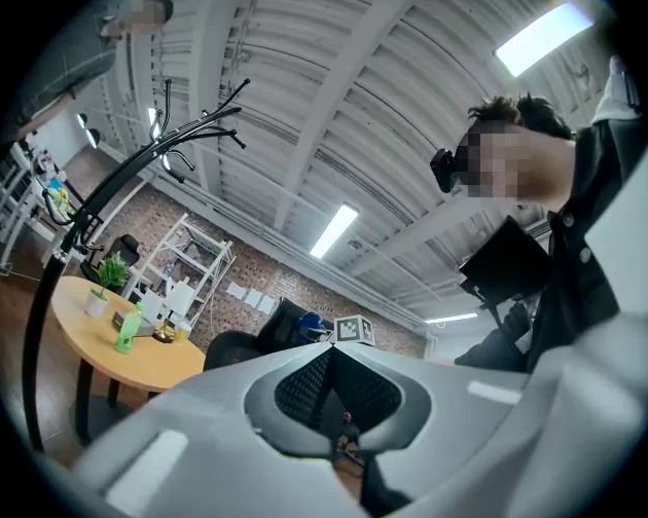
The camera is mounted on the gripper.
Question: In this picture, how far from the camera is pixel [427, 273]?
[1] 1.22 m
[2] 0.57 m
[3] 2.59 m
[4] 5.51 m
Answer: 3

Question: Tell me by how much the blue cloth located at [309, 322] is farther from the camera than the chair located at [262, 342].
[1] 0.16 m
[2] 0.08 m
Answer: 2

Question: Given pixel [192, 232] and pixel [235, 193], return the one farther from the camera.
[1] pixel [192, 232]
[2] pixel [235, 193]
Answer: 2

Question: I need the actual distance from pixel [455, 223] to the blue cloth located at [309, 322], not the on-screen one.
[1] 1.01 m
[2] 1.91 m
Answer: 2

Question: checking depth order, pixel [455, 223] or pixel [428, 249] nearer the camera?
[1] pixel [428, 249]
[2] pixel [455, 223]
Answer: 2

